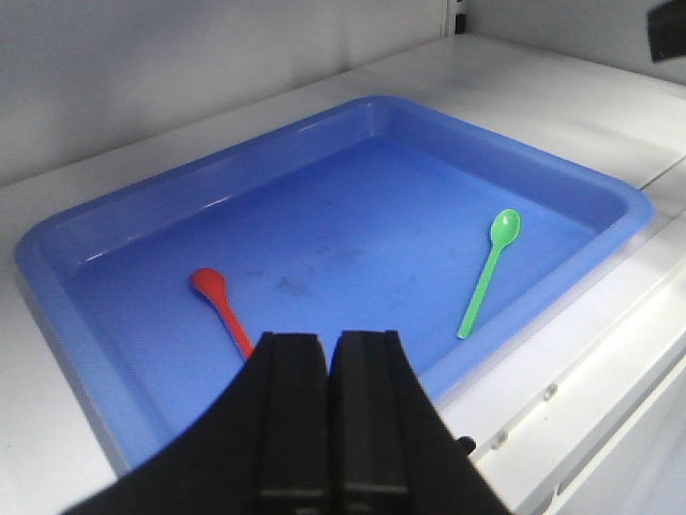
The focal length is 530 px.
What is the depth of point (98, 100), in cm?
47.6
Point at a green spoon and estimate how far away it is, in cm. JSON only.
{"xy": [506, 225], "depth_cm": 34.9}
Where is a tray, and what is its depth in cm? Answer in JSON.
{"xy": [346, 219], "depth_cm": 37.9}
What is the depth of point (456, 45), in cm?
68.1
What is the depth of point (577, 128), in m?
0.481
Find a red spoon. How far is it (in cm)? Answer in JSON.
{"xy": [208, 281], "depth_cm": 31.9}
